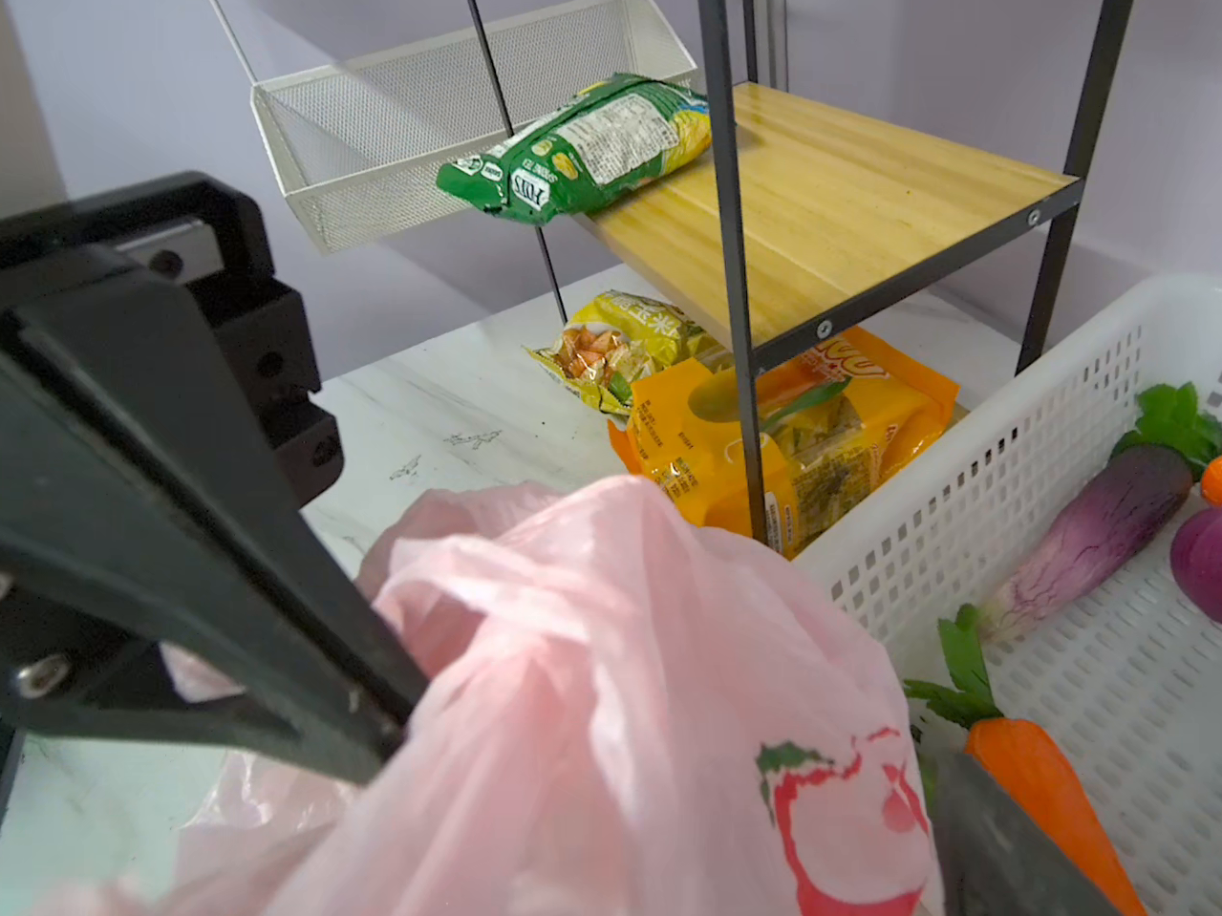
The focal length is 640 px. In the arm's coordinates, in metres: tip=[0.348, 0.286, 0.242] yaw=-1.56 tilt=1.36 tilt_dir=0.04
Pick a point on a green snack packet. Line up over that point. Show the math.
Green snack packet: at (632, 127)
Going straight down, the gripper lands: below the picture
Error right in the picture ≈ -0.033 m
Error up in the picture ≈ 0.350 m
Picture right, in the arm's axes = (cos(yaw), sin(yaw)) = (cos(-1.56), sin(-1.56)) = (0.011, -1.000)
Picture up, in the arm's axes = (-sin(yaw), cos(yaw)) = (1.000, 0.011)
Move = error right × picture right + error up × picture up = -0.033 × (0.011, -1.000) + 0.350 × (1.000, 0.011) = (0.350, 0.037) m
New position = tip + move = (0.348, 0.286) + (0.350, 0.037) = (0.698, 0.323) m
Length of the move = √(0.350² + 0.037²) = 0.352 m
Lined up before the move (within 0.02 m)? 0.352 ≥ 0.02, so no
